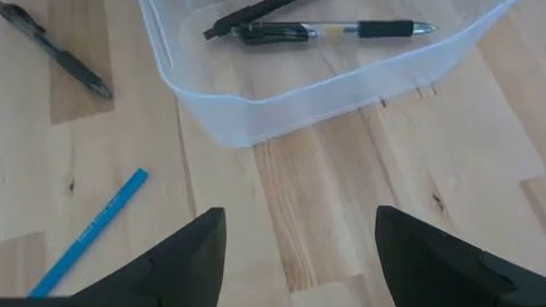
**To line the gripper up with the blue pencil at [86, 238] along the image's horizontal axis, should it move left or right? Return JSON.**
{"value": "left"}

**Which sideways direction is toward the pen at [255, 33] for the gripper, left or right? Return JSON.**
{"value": "left"}

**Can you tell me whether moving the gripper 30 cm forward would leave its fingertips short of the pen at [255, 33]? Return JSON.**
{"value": false}

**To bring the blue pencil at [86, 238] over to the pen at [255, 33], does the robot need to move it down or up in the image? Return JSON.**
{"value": "up"}

